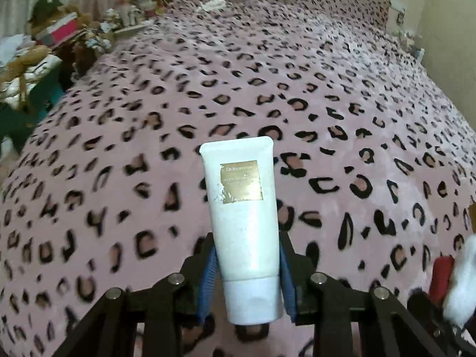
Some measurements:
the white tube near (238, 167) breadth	3.2 cm
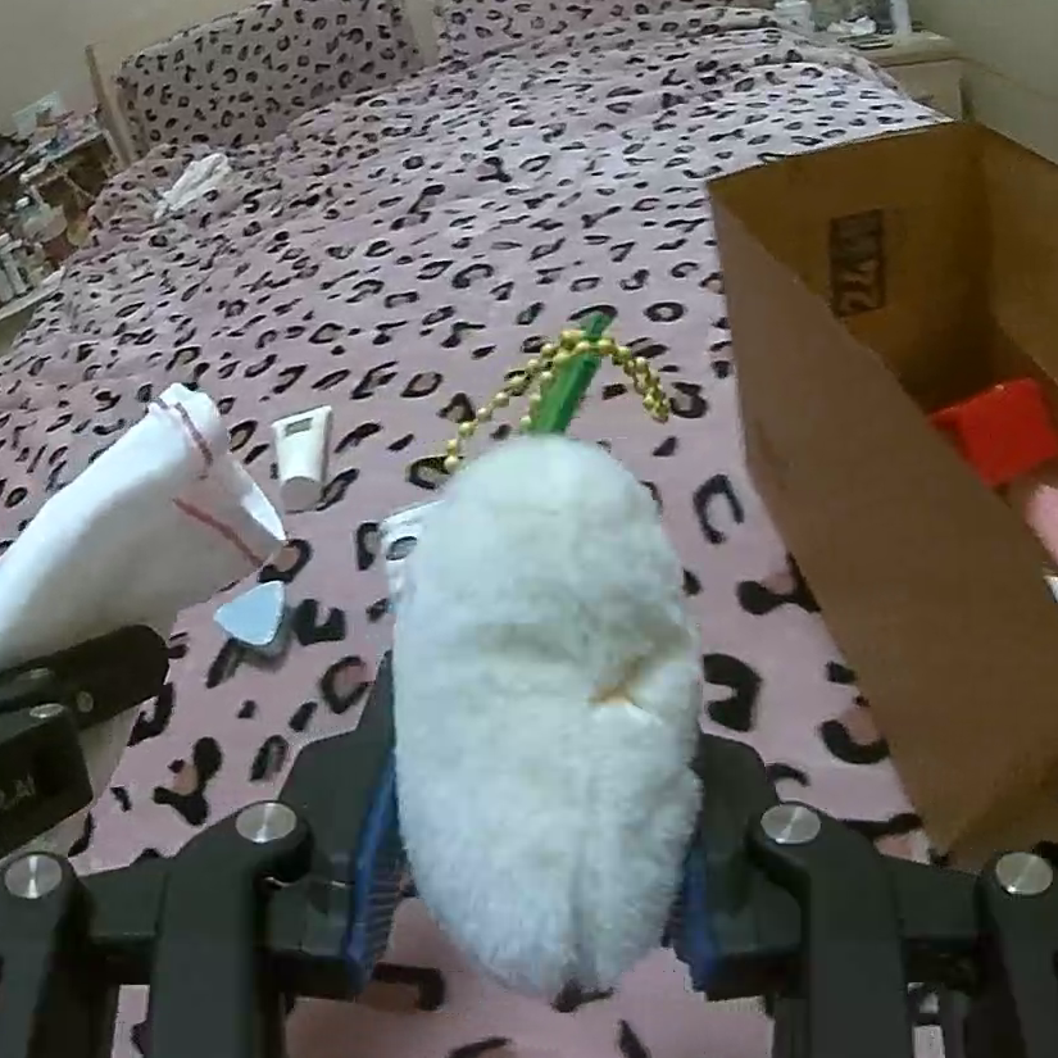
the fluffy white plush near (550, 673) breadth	3.3 cm
